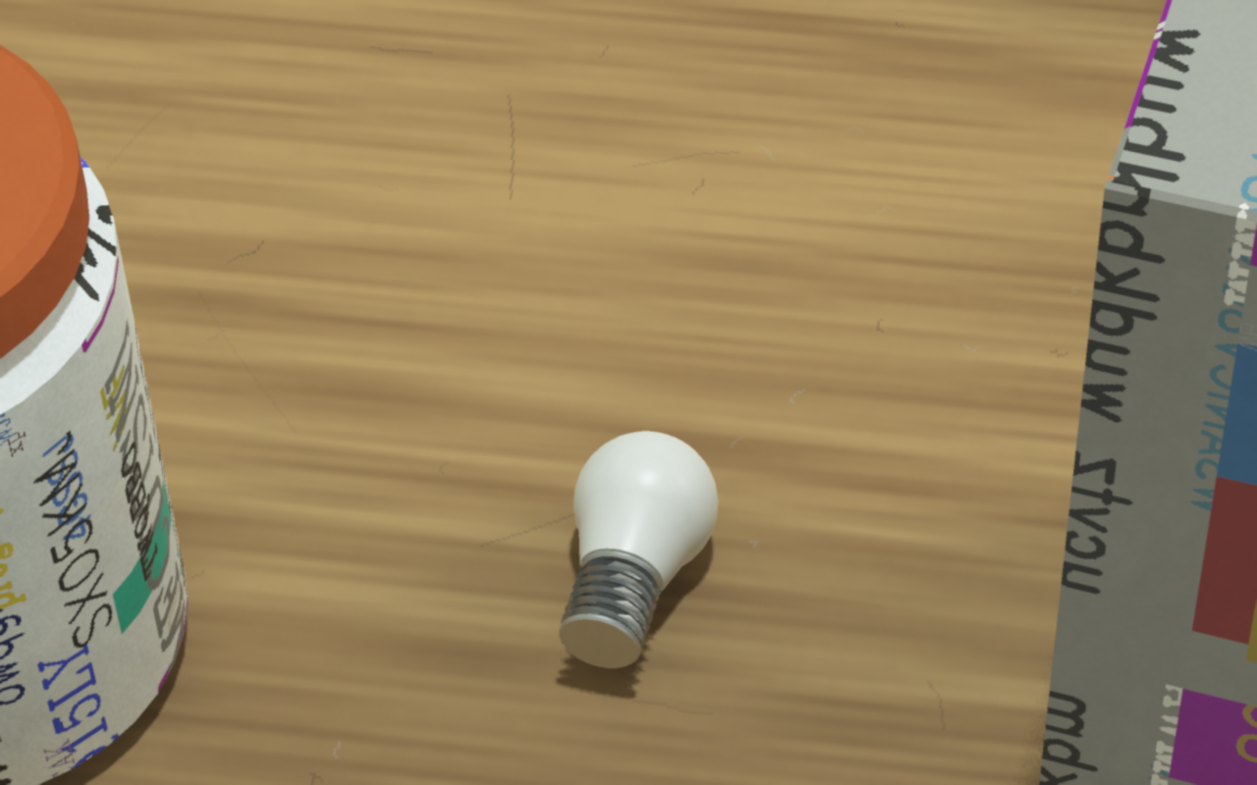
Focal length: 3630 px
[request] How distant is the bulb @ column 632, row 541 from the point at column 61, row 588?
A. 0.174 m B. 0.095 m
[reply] B
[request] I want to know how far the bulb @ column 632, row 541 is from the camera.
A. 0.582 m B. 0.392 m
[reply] A
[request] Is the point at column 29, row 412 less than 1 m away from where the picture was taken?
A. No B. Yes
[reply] B
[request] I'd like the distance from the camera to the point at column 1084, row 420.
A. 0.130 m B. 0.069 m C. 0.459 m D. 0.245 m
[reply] C
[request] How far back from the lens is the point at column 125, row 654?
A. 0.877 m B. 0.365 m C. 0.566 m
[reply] C
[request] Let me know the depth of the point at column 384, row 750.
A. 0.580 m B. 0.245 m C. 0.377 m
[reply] A
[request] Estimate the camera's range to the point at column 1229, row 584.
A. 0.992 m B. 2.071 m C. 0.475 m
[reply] C
